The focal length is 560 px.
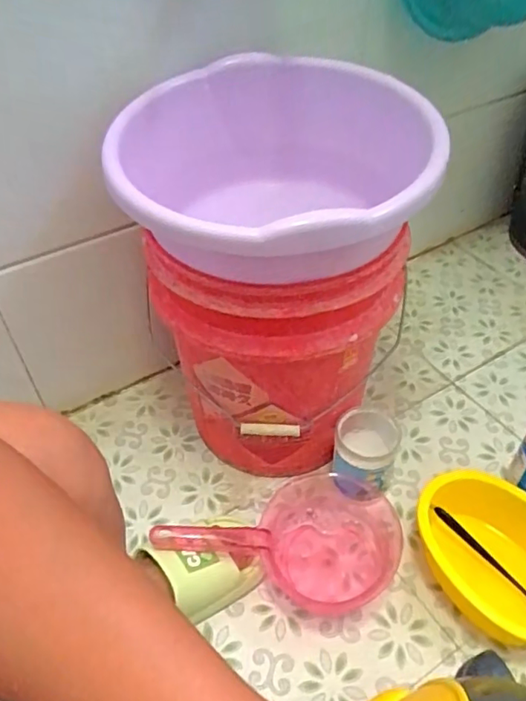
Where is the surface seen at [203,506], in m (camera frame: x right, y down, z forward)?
(-0.086, 0.224, 0.802)

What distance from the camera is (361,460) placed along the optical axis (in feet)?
2.360

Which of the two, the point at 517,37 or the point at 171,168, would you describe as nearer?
the point at 171,168

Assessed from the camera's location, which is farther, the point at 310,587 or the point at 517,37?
the point at 517,37

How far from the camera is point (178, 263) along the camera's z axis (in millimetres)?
571

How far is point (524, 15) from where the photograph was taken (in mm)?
863

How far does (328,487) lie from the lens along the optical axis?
0.796m

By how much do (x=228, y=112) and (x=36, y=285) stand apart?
13.54 inches

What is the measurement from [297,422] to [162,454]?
0.865 ft

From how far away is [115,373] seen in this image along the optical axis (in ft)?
2.985

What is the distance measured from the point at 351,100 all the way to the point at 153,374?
0.528 meters

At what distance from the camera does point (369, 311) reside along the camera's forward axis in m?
0.623

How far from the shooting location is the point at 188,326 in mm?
627

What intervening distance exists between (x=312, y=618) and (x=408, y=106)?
25.92 inches

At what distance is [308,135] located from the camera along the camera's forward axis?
745 mm

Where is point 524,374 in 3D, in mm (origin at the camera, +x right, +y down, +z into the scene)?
(450, 42, 964)

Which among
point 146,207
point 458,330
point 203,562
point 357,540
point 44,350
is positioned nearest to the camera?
point 146,207

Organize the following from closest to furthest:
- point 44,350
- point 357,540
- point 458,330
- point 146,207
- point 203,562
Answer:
point 146,207
point 203,562
point 357,540
point 44,350
point 458,330

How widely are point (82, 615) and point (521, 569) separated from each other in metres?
0.638

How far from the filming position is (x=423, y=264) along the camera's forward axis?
116.8 centimetres

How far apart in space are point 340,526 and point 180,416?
32.0 centimetres

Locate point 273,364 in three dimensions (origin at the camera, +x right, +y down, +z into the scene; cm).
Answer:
(1.2, 1.6, 61.6)

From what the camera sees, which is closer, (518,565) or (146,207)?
(146,207)
